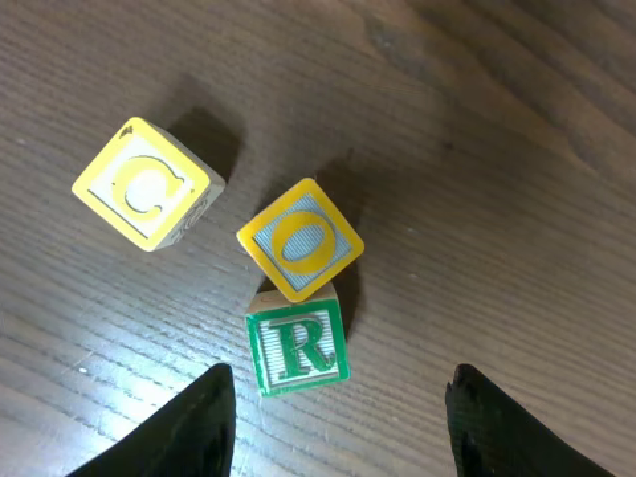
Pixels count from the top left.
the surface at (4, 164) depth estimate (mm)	157
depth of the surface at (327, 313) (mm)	136
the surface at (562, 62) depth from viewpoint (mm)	164
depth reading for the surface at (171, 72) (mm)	157
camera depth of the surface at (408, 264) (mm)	167
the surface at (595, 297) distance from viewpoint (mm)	173
